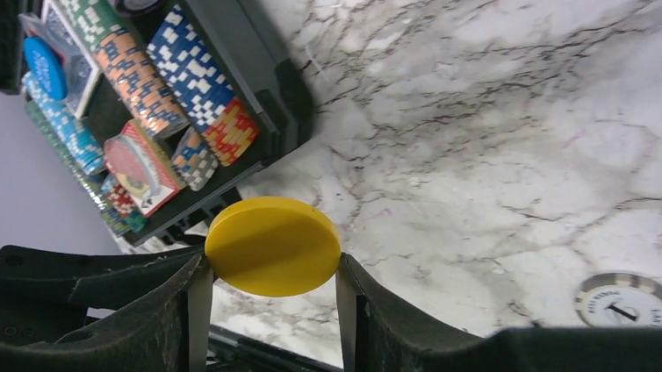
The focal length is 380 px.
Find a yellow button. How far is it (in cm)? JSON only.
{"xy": [272, 247], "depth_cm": 13.9}
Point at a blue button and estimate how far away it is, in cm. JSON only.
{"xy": [42, 60], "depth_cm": 29.4}
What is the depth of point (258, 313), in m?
0.462
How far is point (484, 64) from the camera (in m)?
0.178
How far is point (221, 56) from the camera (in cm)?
20.5
